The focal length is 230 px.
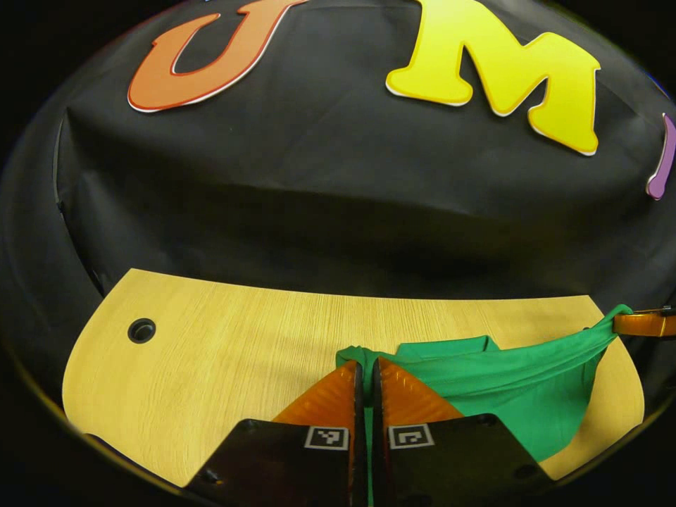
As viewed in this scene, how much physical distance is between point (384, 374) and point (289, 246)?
0.270 m

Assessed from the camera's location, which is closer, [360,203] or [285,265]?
[360,203]

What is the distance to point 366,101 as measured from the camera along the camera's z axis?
0.697 feet

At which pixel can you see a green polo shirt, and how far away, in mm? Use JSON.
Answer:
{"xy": [522, 394], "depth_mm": 152}

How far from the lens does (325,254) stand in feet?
1.146

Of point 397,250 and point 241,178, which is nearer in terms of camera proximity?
point 241,178

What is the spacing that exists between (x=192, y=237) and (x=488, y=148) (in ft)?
1.614

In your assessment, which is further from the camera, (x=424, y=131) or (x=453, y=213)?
(x=453, y=213)

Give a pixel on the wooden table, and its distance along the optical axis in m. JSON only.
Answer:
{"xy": [220, 373], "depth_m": 0.210}

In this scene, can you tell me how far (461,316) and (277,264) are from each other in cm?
31.5

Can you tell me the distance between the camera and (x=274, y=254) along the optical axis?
13.93 inches

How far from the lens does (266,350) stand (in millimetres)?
248

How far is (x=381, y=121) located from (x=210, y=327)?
376 mm

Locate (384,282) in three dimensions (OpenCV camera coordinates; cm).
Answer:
(7.9, 5.6, 37.6)

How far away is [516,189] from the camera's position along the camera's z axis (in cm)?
25.3

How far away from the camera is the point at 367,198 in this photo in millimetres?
290

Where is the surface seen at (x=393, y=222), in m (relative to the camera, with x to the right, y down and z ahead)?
(0.079, -0.050, 0.310)

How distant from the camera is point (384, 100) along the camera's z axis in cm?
20.9

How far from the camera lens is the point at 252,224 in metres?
0.322
